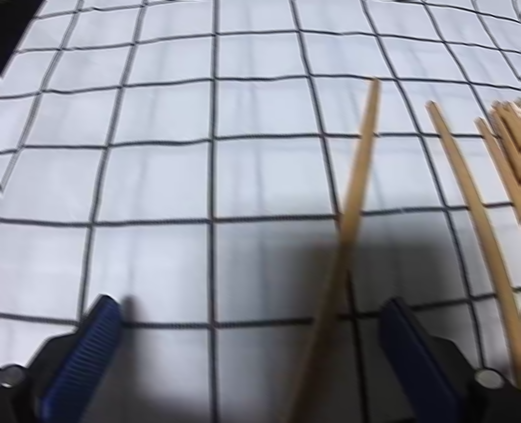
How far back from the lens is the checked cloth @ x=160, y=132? 160 millimetres
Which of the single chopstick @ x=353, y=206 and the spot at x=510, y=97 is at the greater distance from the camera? the spot at x=510, y=97
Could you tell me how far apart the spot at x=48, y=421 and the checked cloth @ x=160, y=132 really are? 127 millimetres
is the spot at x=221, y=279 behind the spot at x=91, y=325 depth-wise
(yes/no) yes
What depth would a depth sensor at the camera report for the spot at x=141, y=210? 140 millimetres
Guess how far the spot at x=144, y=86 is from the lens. 175 millimetres
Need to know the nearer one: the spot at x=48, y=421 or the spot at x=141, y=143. the spot at x=48, y=421
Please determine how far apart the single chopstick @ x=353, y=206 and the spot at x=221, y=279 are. 57 millimetres
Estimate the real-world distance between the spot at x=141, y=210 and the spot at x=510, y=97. 208 millimetres
